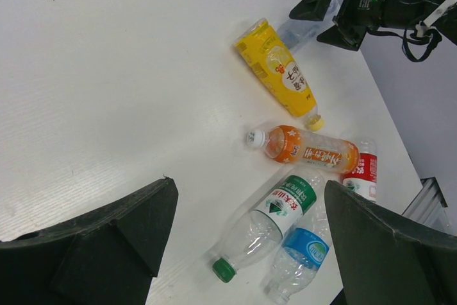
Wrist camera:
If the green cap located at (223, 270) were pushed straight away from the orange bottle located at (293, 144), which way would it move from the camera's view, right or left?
Left.
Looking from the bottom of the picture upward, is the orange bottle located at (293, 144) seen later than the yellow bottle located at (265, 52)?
No.
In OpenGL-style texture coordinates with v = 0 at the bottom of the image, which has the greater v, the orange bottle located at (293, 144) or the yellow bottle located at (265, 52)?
The yellow bottle.
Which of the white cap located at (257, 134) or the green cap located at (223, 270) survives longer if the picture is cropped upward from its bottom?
The white cap.
